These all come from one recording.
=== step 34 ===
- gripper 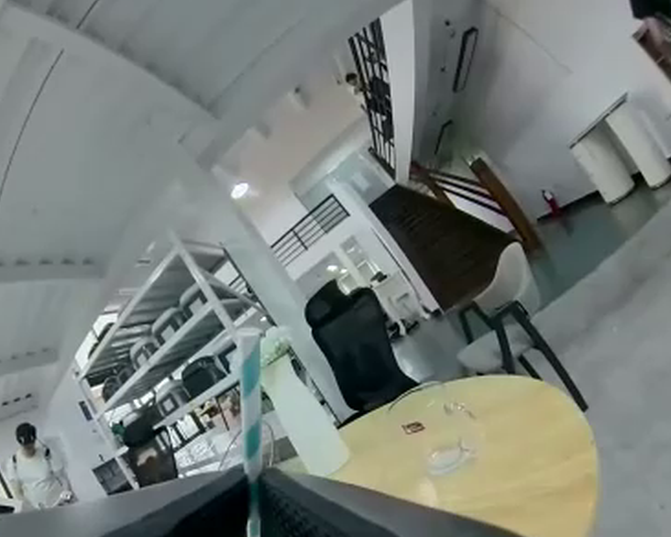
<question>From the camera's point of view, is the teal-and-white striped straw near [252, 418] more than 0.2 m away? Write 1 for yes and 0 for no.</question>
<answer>0</answer>
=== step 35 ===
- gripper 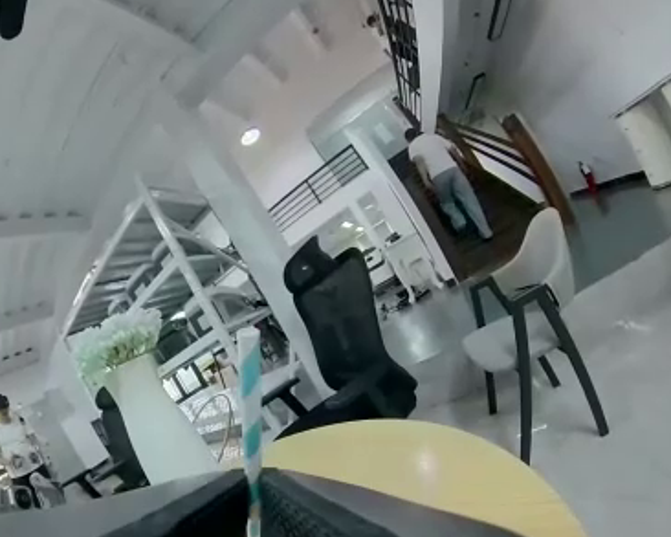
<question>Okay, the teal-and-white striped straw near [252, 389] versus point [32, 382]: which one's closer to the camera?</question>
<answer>Going with the teal-and-white striped straw near [252, 389].</answer>
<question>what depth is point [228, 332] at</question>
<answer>Estimated at 1.25 m.</answer>
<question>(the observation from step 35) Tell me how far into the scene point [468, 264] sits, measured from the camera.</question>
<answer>I'd estimate 3.33 m.</answer>
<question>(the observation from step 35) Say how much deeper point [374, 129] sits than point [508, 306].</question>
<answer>Roughly 6.18 m.</answer>
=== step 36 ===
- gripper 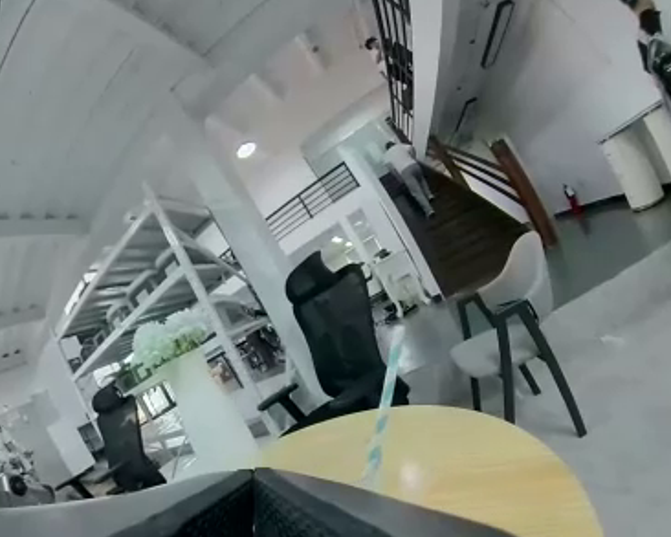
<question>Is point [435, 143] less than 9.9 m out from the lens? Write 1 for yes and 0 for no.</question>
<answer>1</answer>
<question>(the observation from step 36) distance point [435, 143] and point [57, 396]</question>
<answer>About 8.48 m, straight-line.</answer>
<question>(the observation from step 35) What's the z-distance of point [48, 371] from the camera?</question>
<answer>About 3.12 m from the camera.</answer>
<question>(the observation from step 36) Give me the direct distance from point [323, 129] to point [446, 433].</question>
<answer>8.10 m or so.</answer>
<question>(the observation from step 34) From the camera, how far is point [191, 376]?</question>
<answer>Roughly 1.67 m from the viewpoint.</answer>
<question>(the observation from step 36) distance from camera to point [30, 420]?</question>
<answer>The camera is 2.29 m from point [30, 420].</answer>
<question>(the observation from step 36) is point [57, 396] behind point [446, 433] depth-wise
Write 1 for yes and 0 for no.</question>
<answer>1</answer>
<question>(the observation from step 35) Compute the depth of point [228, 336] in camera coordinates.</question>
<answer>1.22 m from the camera.</answer>
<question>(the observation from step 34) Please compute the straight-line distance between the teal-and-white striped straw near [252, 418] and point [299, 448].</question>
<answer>That's roughly 0.46 m.</answer>
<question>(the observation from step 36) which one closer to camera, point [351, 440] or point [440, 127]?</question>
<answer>That would be point [351, 440].</answer>
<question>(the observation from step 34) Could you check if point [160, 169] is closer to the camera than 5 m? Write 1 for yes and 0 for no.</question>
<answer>1</answer>
